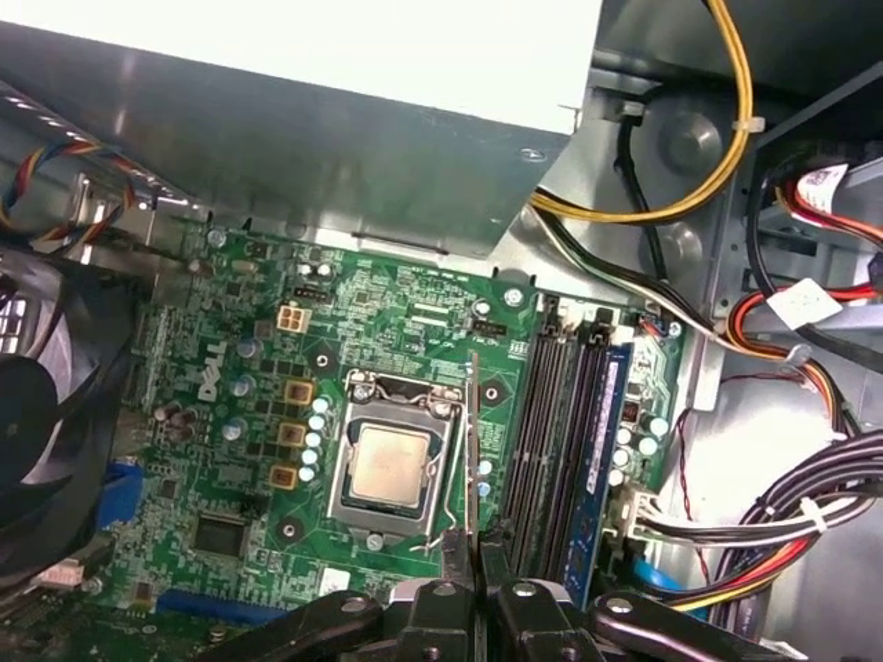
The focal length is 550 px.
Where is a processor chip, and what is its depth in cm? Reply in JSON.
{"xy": [388, 465], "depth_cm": 23.2}
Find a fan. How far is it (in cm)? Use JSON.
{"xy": [65, 311], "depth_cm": 16.3}
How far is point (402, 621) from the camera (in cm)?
9.4
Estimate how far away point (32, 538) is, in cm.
16.1
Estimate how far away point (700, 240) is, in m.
0.254
